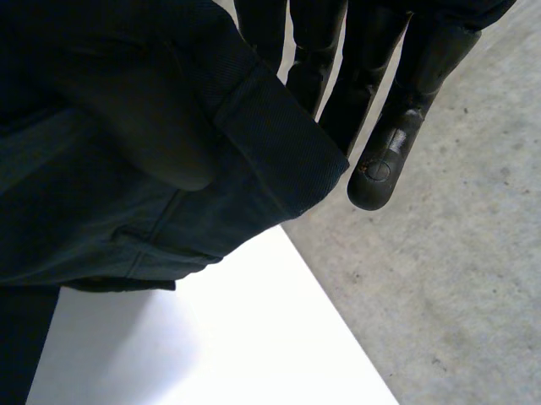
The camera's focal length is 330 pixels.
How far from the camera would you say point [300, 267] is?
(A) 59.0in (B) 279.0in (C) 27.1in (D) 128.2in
(C) 27.1in
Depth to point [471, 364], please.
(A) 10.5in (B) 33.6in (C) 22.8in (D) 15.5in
(C) 22.8in
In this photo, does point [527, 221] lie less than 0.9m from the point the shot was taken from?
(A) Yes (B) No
(A) Yes
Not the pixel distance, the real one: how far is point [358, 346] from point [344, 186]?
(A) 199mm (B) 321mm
(B) 321mm
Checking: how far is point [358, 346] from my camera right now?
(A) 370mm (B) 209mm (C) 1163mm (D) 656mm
(D) 656mm
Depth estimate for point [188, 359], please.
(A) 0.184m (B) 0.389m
(B) 0.389m
